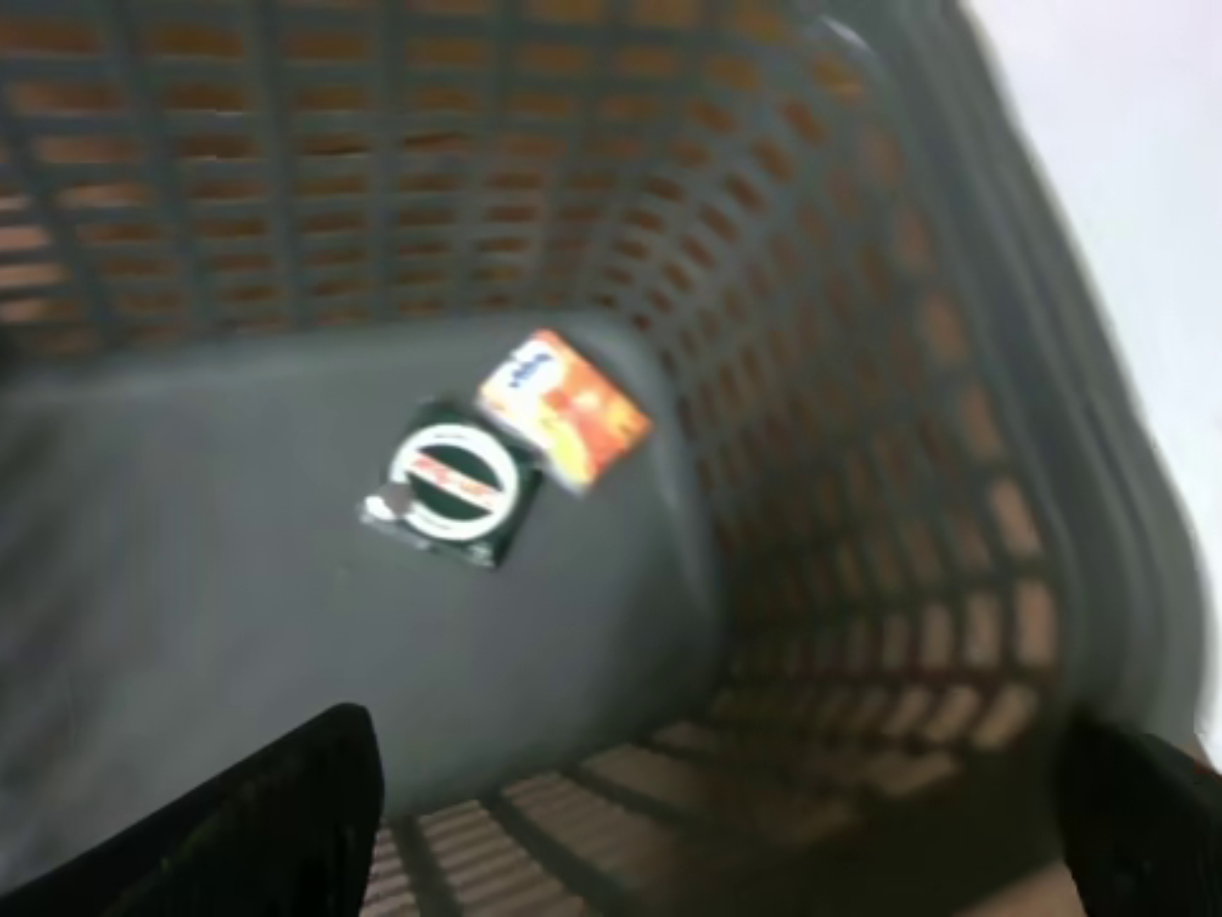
Would a small pan to the left move the basket @ (1113, 510) closer to the edge of the picture?
A) no
B) yes
B) yes
Would the basket @ (1113, 510) be on the right or left hand side of a person looking over the camera's shoulder?
A) right
B) left
A) right
